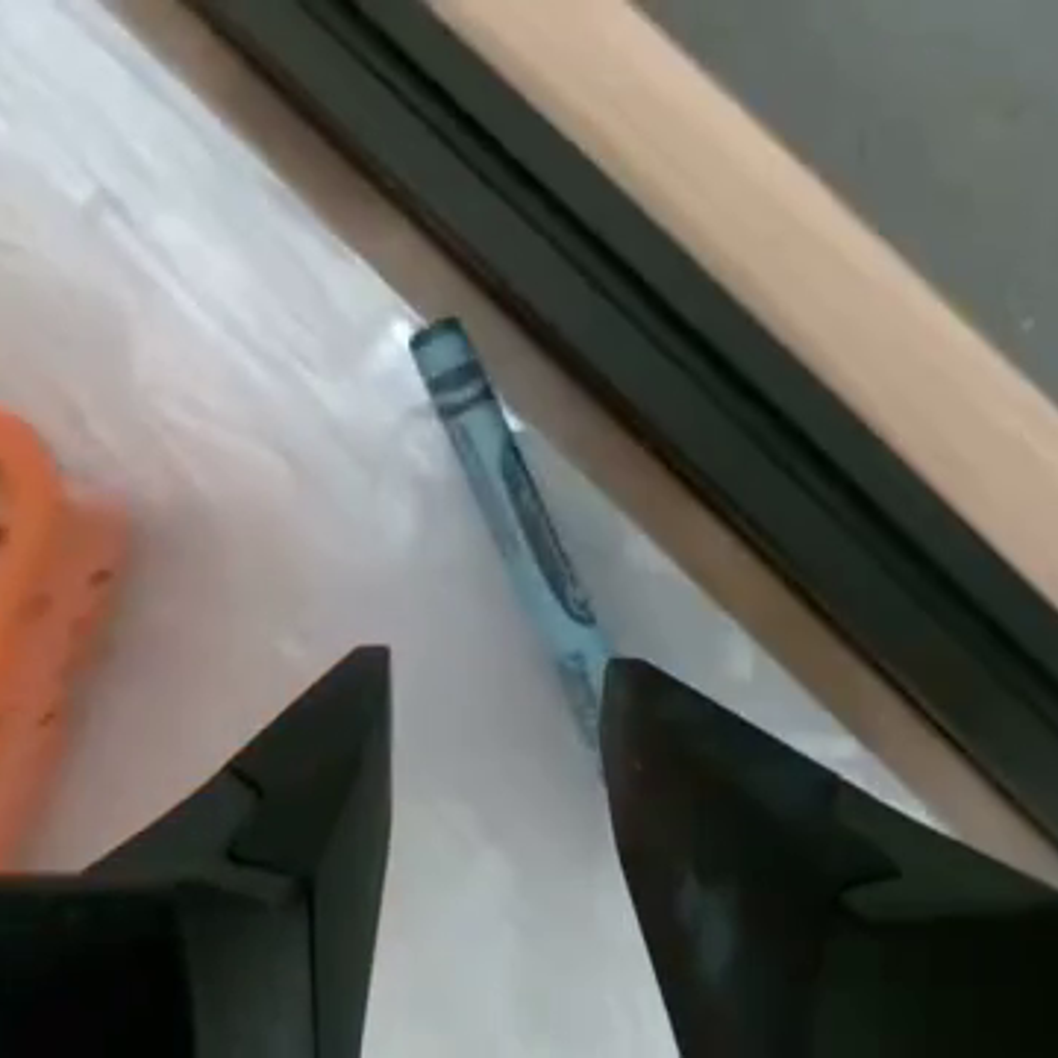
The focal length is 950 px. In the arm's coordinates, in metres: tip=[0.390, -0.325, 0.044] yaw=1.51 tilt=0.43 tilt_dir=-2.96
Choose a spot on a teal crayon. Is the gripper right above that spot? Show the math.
Teal crayon: pixel (512, 530)
Going straight down, the gripper lands at: (514, 664)
Gap right in the image ~ 0.000 m
Gap up in the image ~ 0.021 m
Image right, in the arm's axes = (cos(yaw), sin(yaw)) = (cos(1.51), sin(1.51)) = (0.061, 0.998)
Image up, in the arm's axes = (-sin(yaw), cos(yaw)) = (-0.998, 0.061)
Move = gap right * image right + gap up * image up = 0.000 * (0.061, 0.998) + 0.021 * (-0.998, 0.061) = (-0.021, 0.001) m
New position = tip + move = (0.390, -0.325) + (-0.021, 0.001) = (0.369, -0.324) m
Length of the move = sqrt((-0.021)**2 + 0.001**2) = 0.021 m
Lined up (within 0.02 m)? 0.021 >= 0.02, so no
